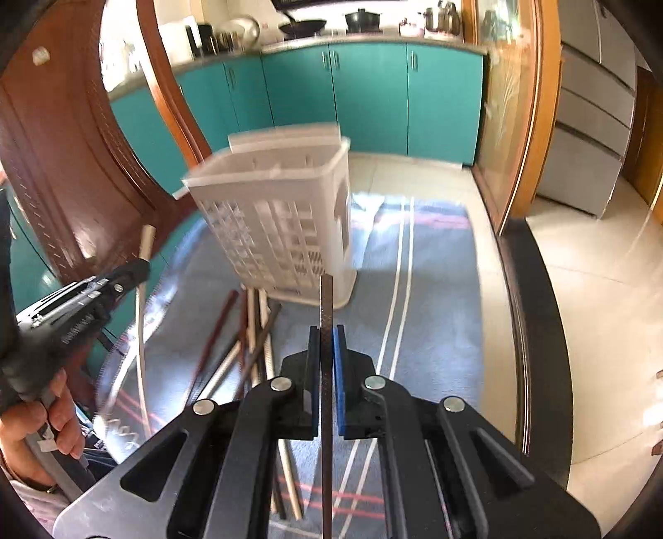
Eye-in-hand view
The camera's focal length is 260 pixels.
Tell me the distance from the camera to the spot at pixel x=526, y=383. Report lengths in centimeters.
=> 50.7 centimeters
Which of these is closer to the viewer: the spot at pixel x=214, y=319 or the spot at pixel x=449, y=200?
=> The spot at pixel x=214, y=319
When you look at this picture and think about how far things are from the camera, which would you say is nearer, the spot at pixel x=291, y=297 or the spot at pixel x=268, y=207?
=> The spot at pixel x=268, y=207
